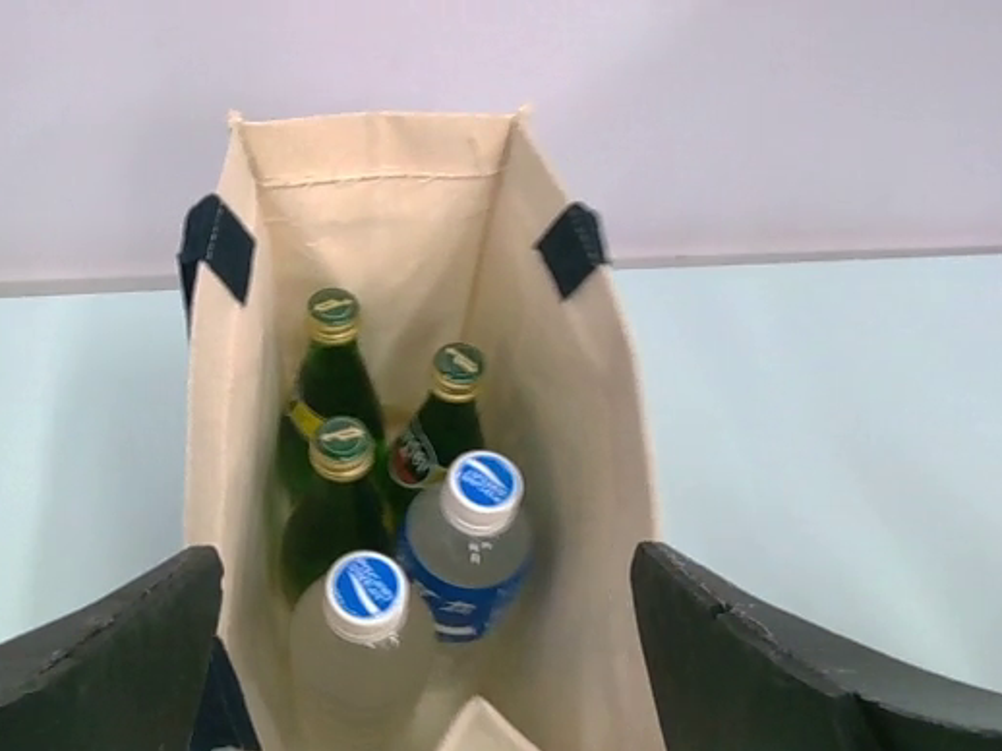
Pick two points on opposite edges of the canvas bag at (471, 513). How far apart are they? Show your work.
True size ≈ 16.4 cm
Edges: (186, 532), (653, 502)
Apparent size = √((653 − 186)² + (532 − 502)²) = 468 px
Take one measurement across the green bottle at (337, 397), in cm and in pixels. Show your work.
True size ≈ 5.0 cm
Edges: (291, 392), (377, 403)
Apparent size = √((377 − 291)² + (403 − 392)²) = 87 px
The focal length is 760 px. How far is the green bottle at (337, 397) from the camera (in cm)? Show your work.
Depth = focal length × true size / apparent size = 760 × 5.0 / 87 = 43.7 cm
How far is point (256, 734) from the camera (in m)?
0.220
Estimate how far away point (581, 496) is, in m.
0.344
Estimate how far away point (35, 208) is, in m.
0.568
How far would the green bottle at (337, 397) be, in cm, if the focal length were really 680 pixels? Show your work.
Depth = focal length × true size / apparent size = 680 × 5.0 / 87 = 39.1 cm
